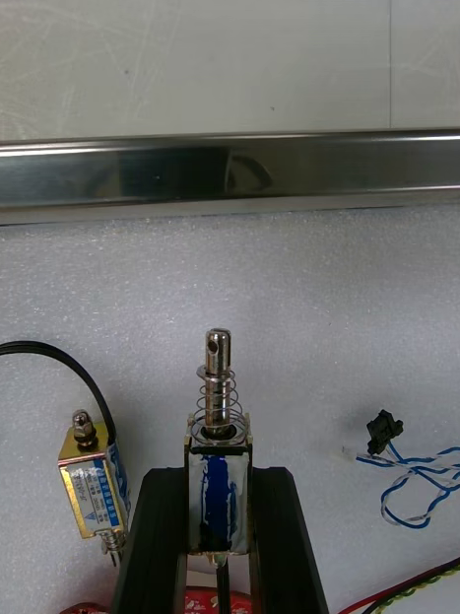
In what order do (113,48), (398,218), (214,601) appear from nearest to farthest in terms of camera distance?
(113,48) < (398,218) < (214,601)

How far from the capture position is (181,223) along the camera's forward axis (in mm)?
103

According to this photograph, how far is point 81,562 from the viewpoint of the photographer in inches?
5.48

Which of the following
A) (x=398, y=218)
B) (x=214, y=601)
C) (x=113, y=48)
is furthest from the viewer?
(x=214, y=601)

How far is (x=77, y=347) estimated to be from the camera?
0.11 m

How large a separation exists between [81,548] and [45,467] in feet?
0.12

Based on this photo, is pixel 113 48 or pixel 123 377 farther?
pixel 123 377

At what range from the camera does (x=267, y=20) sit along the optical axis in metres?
0.09

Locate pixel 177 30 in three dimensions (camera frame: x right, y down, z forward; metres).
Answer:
(-0.012, -0.066, 0.090)

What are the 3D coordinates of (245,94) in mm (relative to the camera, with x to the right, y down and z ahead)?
(4, -54, 97)

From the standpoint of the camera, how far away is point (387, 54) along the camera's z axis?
0.10m

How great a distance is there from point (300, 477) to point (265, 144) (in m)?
0.12

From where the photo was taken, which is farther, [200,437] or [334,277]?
[334,277]

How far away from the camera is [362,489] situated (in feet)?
0.48

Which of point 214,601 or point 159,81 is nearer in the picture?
point 159,81

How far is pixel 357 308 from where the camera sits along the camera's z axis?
11.9 centimetres

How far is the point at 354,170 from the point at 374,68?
0.04m

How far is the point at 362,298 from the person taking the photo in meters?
0.12

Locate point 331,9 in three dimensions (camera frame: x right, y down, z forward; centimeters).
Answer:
(2.5, -7.3, 9.3)

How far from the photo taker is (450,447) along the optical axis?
14.5 centimetres

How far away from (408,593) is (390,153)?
0.18m

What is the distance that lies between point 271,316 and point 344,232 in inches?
1.26

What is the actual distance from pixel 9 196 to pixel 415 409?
0.14 m
